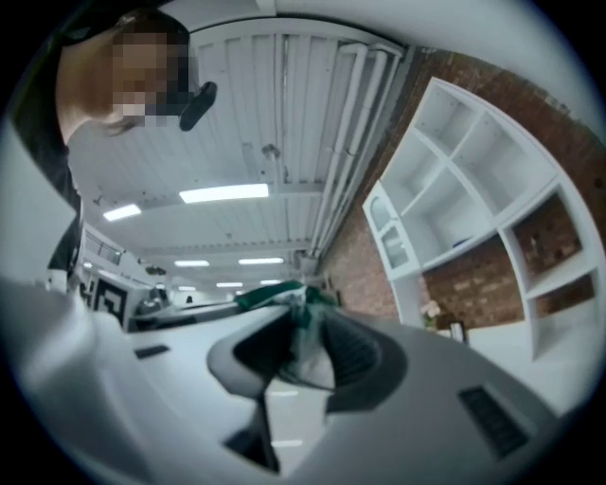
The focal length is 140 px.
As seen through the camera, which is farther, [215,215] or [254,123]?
[215,215]

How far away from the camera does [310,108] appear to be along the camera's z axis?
1151mm

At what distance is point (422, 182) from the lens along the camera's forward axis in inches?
28.64

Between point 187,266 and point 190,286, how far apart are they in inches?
62.38

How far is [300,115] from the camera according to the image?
3.955ft

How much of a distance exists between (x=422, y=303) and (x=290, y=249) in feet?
9.911

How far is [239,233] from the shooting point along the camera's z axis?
3.016 metres

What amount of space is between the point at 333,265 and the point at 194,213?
2942 mm

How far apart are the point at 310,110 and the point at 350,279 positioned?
2292 millimetres

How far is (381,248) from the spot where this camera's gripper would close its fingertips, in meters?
0.941

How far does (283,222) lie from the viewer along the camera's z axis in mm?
2837

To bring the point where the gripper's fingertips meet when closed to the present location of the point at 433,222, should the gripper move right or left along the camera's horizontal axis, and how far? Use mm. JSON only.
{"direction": "right", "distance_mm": 768}

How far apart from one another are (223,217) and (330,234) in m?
2.080

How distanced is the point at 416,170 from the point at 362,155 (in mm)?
709

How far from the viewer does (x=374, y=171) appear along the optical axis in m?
1.333

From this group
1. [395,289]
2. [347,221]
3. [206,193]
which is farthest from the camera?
[347,221]

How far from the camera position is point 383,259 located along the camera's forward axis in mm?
876

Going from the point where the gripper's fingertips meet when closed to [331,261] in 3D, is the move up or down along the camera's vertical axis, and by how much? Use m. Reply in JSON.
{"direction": "down", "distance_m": 0.434}

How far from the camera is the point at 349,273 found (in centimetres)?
218.7

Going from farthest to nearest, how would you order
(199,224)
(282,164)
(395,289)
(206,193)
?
(199,224), (282,164), (206,193), (395,289)

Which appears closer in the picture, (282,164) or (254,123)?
(254,123)

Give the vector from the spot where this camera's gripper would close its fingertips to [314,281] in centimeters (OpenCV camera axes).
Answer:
(22.4, 106.1, 358.5)

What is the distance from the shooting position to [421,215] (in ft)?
2.463

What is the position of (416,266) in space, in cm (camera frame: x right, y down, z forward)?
(54.7, 13.5, 60.8)

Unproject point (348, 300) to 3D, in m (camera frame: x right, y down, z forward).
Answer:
(0.708, 1.024, 2.243)

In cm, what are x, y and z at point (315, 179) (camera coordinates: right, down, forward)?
(13.4, -88.5, 200.9)

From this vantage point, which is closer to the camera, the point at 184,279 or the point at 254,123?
the point at 254,123
